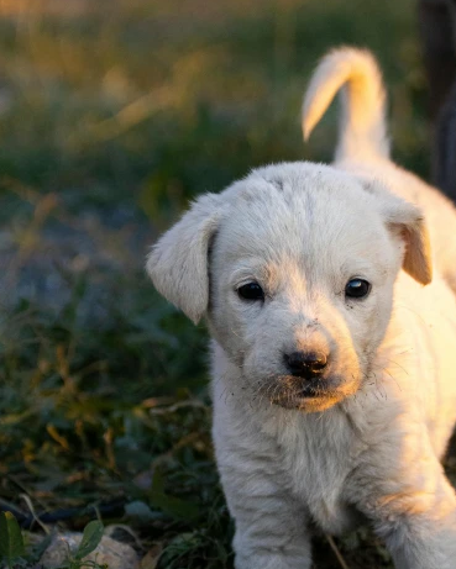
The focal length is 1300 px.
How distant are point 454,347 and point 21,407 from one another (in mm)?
1325

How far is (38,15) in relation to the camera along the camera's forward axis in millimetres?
9150

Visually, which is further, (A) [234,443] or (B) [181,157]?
(B) [181,157]

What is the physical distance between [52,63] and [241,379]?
17.6 ft

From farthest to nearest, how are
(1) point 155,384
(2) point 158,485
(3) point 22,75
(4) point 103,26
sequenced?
(4) point 103,26
(3) point 22,75
(1) point 155,384
(2) point 158,485

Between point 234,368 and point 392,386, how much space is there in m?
0.37

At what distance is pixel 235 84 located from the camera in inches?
305

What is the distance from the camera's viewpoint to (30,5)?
9634 millimetres

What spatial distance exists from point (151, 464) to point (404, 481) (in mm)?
1009

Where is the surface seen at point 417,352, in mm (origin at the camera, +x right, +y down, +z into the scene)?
(451, 162, 3086)

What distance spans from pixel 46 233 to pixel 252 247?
2.95 m

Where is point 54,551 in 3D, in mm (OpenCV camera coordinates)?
(-416, 642, 3126)

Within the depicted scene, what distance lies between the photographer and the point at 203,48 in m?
8.53

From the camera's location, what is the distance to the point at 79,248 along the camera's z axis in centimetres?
546

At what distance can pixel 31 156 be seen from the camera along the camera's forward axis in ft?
20.6

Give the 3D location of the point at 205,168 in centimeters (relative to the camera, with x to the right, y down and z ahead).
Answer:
(-10, -53, 596)

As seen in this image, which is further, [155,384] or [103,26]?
[103,26]

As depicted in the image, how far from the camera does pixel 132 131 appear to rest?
660 cm

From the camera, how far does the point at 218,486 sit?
3.54 metres

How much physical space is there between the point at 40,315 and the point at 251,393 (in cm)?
177

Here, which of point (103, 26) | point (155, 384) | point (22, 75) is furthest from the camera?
point (103, 26)

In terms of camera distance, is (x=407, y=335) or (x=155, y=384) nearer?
(x=407, y=335)

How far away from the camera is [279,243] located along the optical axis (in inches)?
108
